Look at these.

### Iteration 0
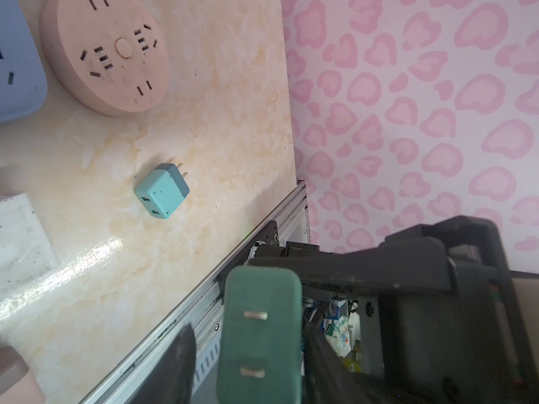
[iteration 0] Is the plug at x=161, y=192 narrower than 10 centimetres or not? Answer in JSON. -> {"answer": true}
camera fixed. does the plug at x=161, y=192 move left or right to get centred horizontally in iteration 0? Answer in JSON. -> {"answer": "right"}

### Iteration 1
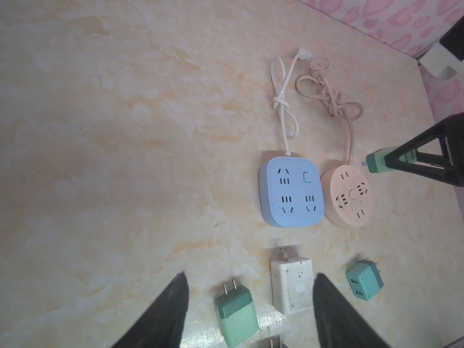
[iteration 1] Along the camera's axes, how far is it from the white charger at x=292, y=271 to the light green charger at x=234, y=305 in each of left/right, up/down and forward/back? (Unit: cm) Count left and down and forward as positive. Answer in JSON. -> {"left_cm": 7.4, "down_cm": 2.1, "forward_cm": -3.3}
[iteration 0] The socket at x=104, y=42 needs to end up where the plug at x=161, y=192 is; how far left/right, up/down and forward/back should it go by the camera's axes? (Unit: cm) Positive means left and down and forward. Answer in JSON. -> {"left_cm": -2.7, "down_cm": 11.5, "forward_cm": 5.8}
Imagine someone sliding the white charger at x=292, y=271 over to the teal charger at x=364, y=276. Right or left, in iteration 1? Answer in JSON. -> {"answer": "right"}
